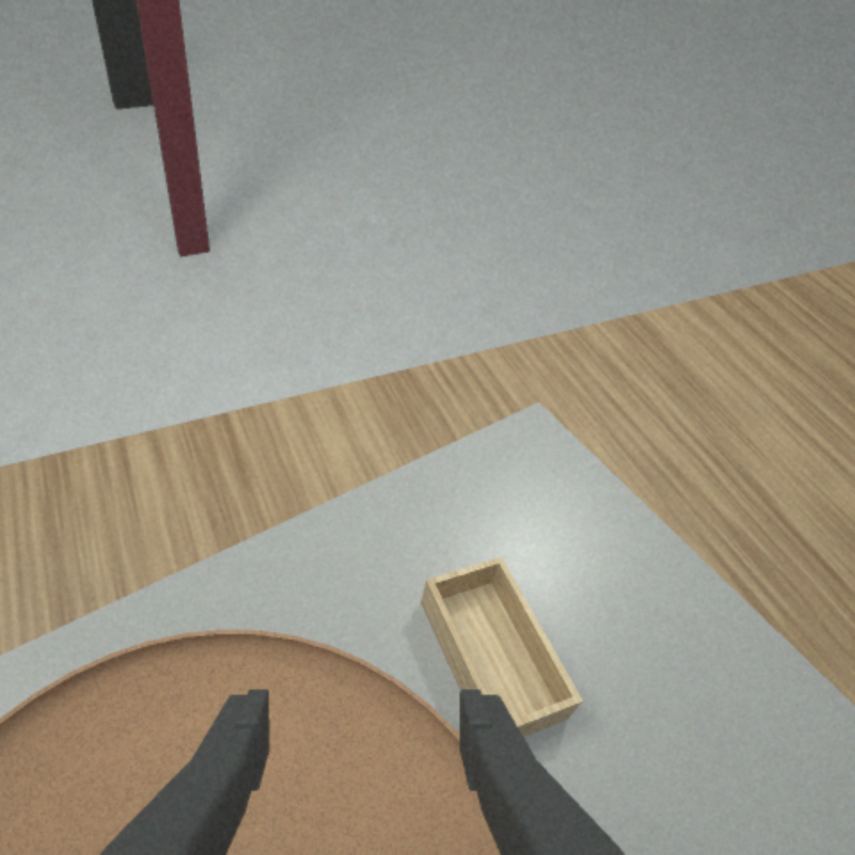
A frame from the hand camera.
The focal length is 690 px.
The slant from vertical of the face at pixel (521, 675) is 90 degrees.
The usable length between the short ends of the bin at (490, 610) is 6 centimeters.
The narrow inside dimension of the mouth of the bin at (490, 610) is 3 centimeters.
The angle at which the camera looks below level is 48 degrees.
